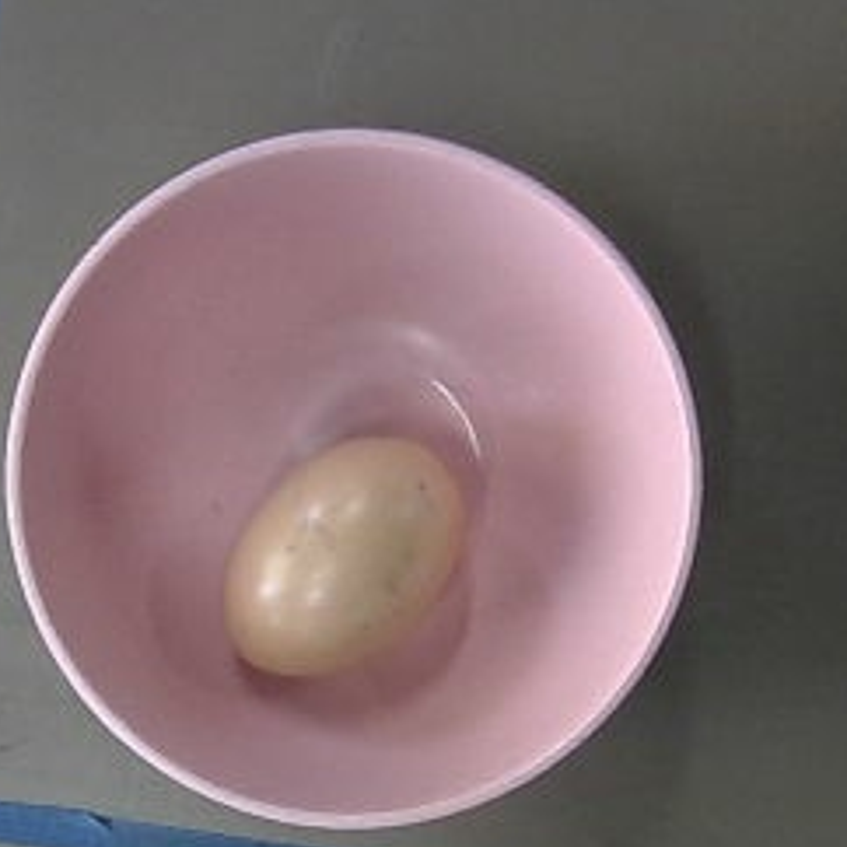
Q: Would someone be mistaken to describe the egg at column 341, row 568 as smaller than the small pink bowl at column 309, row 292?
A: no
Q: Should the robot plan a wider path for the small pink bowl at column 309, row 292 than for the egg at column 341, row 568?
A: yes
